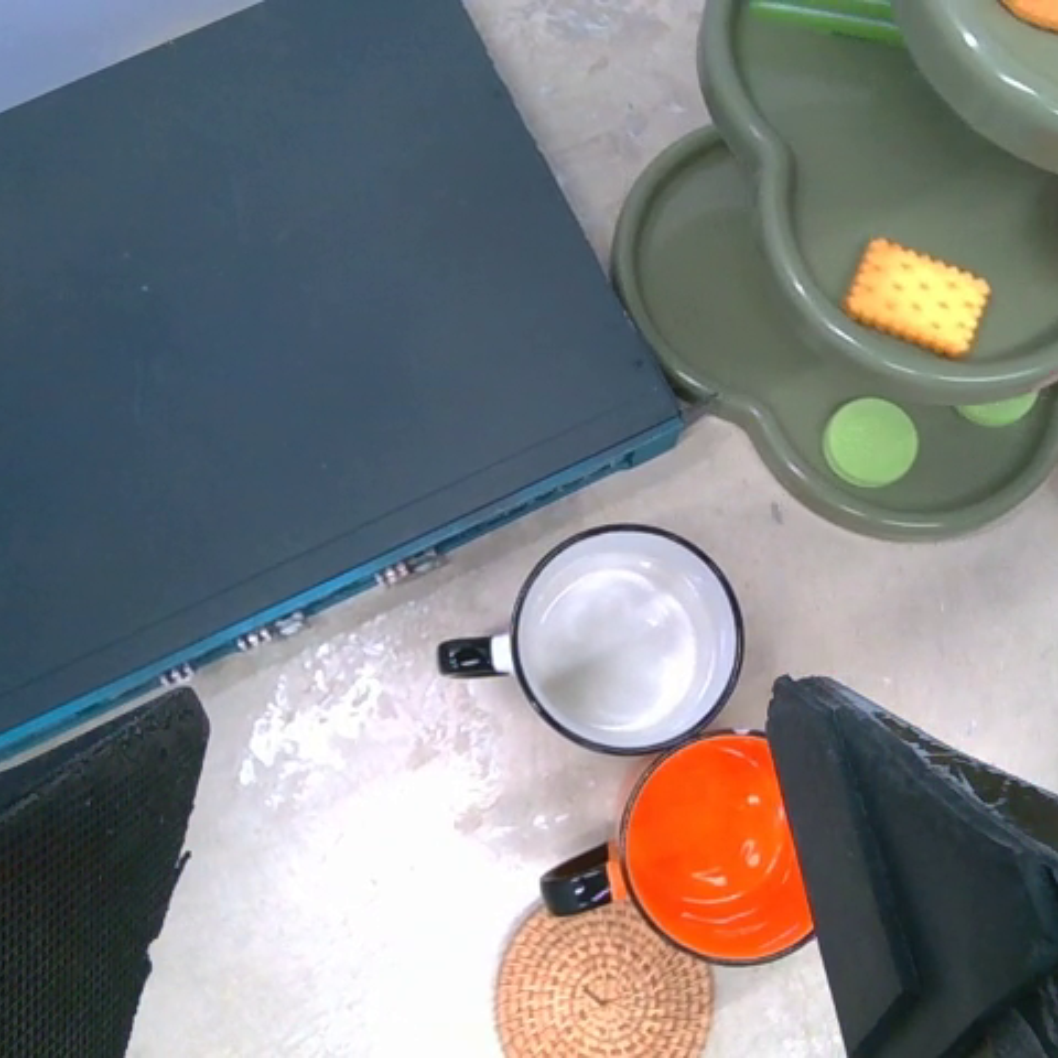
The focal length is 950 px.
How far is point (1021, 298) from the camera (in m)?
0.337
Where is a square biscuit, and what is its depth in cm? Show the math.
Position in the image: (918, 298)
Opposite edges: (856, 274), (979, 323)
Size in the image = √((979 - 856)² + (323 - 274)²) = 132 px
Physical size ≈ 4.6 cm
Depth = focal length × physical size / size in the image = 950 × 4.6 / 132 = 33.1 cm
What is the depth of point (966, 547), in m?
0.463
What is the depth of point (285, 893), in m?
0.439
